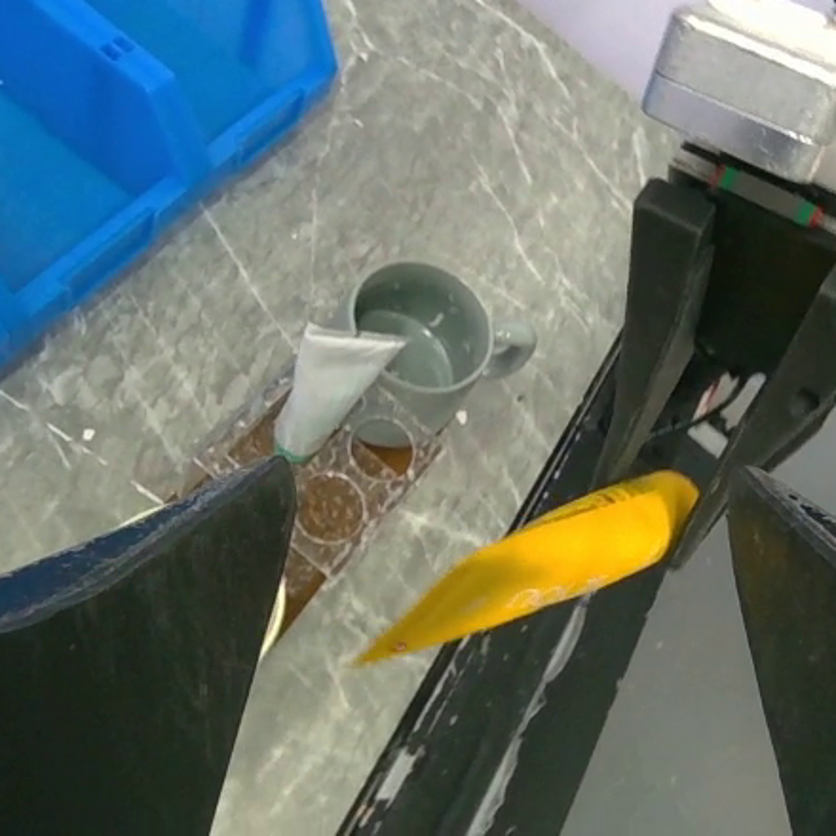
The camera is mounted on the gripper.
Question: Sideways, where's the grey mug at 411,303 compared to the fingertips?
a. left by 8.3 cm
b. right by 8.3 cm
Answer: a. left by 8.3 cm

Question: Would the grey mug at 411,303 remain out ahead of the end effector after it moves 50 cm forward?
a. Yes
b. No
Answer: b. No

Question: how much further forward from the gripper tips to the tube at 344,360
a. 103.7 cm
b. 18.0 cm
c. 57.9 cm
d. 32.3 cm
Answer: b. 18.0 cm

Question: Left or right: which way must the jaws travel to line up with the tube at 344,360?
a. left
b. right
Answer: a. left

